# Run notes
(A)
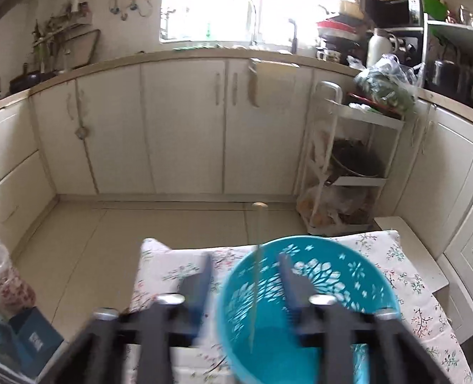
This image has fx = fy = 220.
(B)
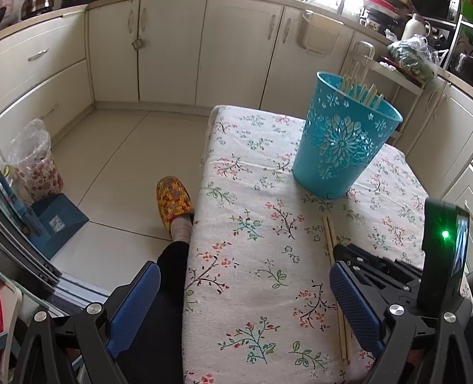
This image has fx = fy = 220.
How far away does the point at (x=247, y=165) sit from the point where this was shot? 33.6 centimeters.
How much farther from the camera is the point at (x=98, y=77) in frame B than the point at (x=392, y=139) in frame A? 27.2 centimeters.
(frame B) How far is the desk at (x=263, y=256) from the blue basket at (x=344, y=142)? 16.7 centimeters.
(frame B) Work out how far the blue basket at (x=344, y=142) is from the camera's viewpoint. 23.9 centimeters.
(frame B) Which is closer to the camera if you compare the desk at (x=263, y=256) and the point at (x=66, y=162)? The desk at (x=263, y=256).
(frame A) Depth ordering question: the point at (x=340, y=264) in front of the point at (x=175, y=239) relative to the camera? Yes.
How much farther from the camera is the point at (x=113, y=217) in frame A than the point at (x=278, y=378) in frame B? 90.8 centimeters.
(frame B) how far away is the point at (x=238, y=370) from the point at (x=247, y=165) 27.6 centimeters.
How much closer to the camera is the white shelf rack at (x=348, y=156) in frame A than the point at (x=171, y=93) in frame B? 26.3 centimeters.
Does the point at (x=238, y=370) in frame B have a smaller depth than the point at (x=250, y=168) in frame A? Yes.
